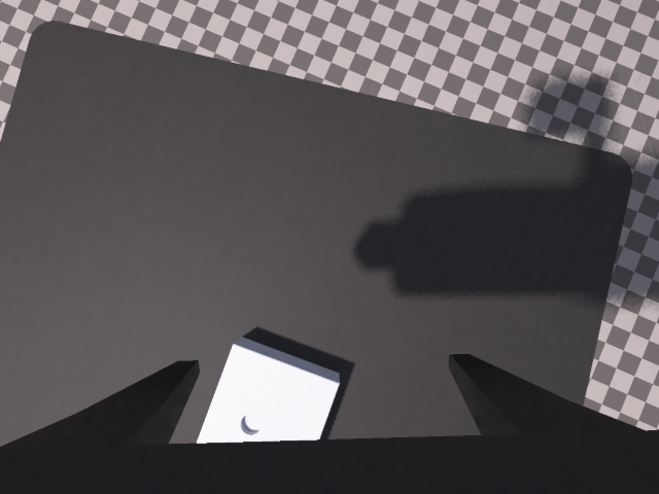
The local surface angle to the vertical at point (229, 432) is 90°.
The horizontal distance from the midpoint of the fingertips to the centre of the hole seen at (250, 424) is 2.9 inches.
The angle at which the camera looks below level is 88°.
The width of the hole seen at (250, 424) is 0.5 inches.
